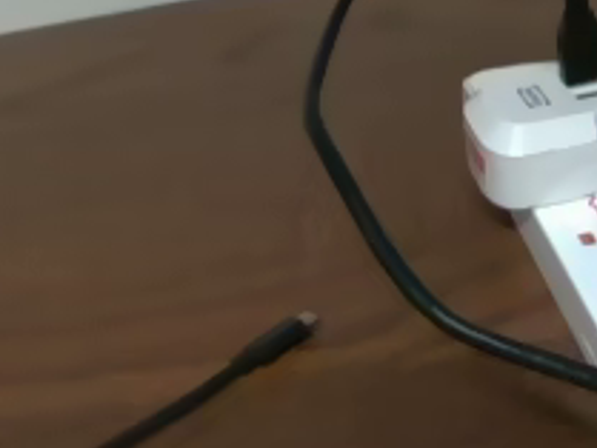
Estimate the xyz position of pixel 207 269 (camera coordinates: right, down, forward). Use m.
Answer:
(-0.038, 0.018, 0.386)

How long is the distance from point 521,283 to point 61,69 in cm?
32.3

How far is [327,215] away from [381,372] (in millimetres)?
94

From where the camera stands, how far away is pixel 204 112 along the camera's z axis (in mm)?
485

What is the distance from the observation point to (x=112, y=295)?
0.383 metres

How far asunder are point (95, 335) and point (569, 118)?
0.197 m

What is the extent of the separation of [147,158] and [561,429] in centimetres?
24.5

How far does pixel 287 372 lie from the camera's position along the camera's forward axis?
1.102ft

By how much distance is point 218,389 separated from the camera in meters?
0.334

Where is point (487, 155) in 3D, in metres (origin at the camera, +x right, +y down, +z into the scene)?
(0.069, -0.026, 0.342)

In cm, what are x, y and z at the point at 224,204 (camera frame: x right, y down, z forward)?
(-3.4, -1.0, 42.1)

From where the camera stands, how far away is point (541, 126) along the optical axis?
0.332 metres

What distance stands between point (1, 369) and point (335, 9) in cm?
27.3

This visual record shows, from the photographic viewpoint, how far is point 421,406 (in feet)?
1.034

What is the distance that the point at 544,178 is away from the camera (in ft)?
1.096

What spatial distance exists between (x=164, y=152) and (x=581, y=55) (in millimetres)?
212

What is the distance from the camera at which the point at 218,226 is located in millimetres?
408

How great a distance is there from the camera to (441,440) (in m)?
0.303
